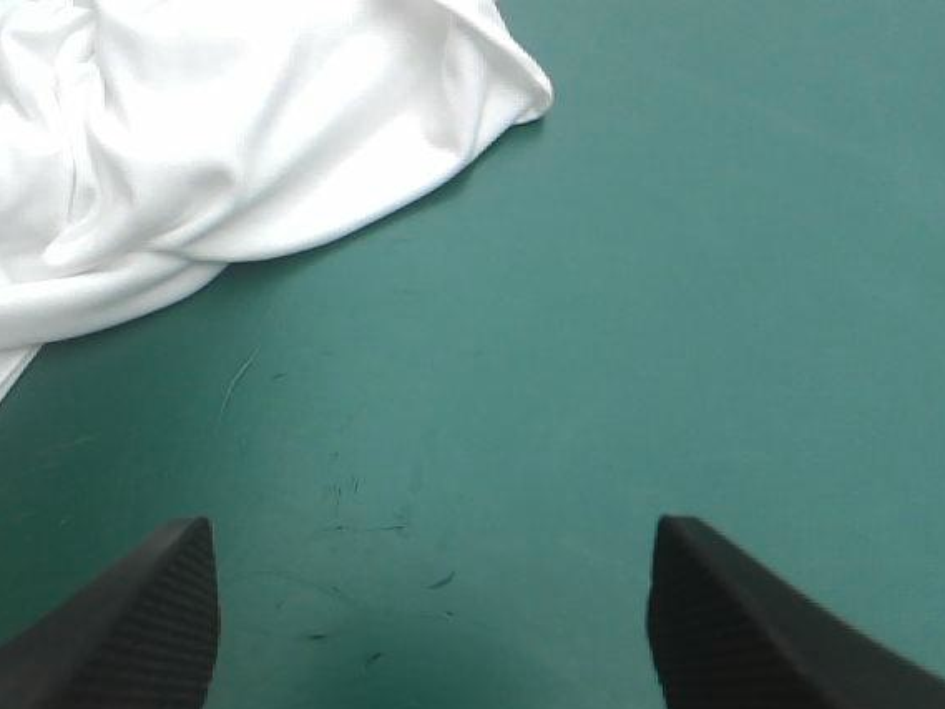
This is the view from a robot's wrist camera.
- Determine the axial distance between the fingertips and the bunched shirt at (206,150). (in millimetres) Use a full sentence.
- To be level with the bunched shirt at (206,150), the gripper must still advance 168 millimetres.
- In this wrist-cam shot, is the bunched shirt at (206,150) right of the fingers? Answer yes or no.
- no
